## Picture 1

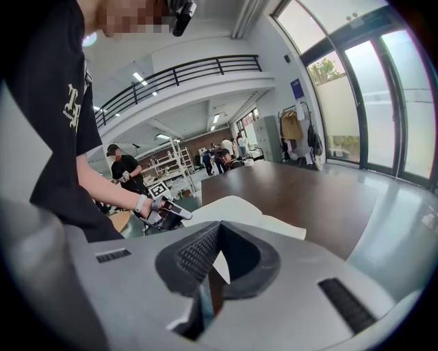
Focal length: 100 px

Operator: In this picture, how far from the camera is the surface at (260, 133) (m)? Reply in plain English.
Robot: Depth: 3.58 metres.
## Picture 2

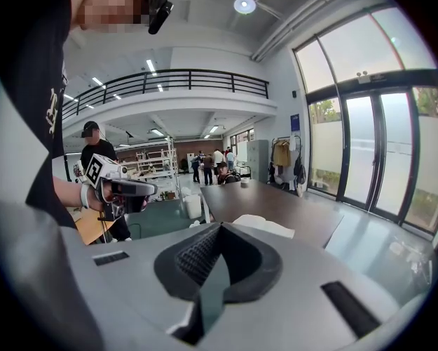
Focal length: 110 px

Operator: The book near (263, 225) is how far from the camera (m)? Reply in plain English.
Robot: I'd say 0.53 metres.
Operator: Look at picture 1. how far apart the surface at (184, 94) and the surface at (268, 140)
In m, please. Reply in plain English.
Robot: My estimate is 2.93 metres.
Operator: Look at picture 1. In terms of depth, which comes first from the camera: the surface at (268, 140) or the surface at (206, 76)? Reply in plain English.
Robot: The closer one is the surface at (206, 76).
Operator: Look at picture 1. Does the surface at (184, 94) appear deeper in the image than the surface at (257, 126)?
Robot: nope
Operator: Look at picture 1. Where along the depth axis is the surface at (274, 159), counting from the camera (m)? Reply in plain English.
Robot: 3.39 metres.
